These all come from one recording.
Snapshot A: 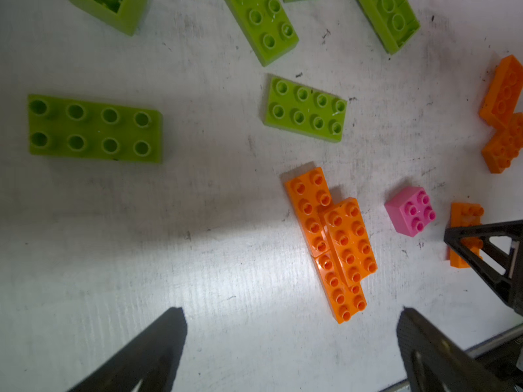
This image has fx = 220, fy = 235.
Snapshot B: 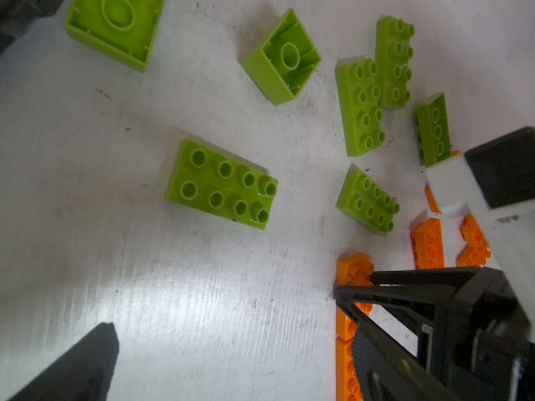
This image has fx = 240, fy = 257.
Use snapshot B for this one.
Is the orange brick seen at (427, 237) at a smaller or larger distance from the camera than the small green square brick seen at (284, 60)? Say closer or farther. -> farther
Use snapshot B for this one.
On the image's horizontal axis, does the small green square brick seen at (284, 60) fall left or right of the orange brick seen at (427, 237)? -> left
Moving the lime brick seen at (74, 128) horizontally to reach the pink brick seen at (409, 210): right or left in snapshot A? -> right
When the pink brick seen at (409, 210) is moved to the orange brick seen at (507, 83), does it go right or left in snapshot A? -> right
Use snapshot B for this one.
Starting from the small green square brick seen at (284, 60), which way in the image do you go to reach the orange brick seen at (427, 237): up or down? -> down
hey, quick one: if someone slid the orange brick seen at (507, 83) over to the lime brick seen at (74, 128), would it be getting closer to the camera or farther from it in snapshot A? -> closer
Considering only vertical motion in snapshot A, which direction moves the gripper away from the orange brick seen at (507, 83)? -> down
